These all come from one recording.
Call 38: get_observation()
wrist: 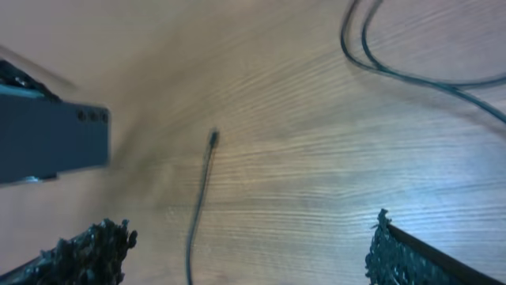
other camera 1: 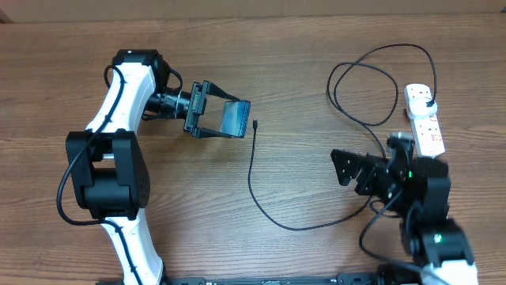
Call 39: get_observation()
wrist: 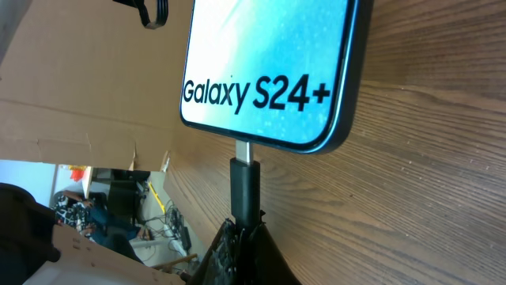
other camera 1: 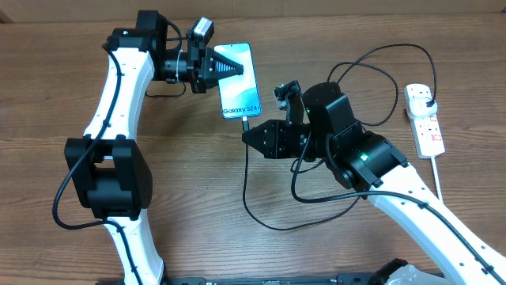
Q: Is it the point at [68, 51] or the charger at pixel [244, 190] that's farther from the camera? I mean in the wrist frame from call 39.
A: The point at [68, 51].
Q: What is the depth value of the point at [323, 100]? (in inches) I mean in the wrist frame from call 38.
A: 12.2 inches.
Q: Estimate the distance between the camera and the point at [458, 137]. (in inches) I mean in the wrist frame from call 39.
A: 10.1 inches.
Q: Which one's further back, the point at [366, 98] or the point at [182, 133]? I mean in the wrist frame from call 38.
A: The point at [182, 133].
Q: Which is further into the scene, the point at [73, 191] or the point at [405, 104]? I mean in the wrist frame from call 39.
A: The point at [73, 191].
